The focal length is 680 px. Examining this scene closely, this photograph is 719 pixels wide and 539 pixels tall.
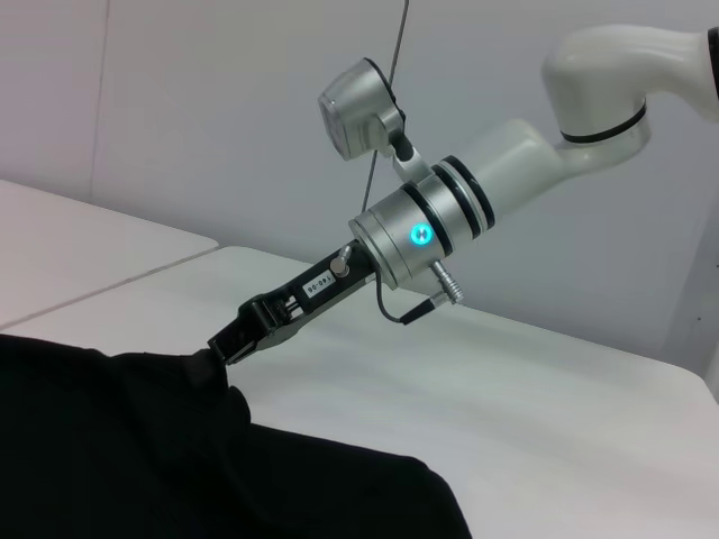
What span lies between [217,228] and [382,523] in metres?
0.61

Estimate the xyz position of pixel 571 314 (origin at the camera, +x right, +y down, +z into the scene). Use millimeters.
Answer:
(262, 50, 823)

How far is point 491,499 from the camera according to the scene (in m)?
0.43

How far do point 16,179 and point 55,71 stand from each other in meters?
0.16

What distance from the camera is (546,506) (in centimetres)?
43.1

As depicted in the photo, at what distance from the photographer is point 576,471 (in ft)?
1.59

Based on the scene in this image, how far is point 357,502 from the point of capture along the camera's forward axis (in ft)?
1.23

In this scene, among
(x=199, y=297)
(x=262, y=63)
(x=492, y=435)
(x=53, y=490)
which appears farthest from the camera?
(x=262, y=63)

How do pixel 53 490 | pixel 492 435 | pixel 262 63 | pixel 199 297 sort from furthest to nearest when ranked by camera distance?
pixel 262 63 > pixel 199 297 > pixel 492 435 > pixel 53 490

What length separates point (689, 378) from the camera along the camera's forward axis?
728 millimetres

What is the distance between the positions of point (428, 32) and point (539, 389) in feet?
1.41

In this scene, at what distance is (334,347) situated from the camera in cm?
61.7

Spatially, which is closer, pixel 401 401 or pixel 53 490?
pixel 53 490

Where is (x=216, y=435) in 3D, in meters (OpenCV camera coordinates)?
(-0.080, 0.096, 0.407)

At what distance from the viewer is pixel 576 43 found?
447 mm

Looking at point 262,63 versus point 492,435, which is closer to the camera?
point 492,435

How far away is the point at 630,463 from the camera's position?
51.2 centimetres

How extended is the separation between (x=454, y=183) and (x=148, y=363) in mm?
238

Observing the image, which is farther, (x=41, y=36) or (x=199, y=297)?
(x=41, y=36)

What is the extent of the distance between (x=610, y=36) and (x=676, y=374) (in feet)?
1.42

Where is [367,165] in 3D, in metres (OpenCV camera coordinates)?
(0.020, -0.133, 0.842)

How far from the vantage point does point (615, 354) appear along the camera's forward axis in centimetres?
75.9

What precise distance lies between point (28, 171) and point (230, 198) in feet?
0.97
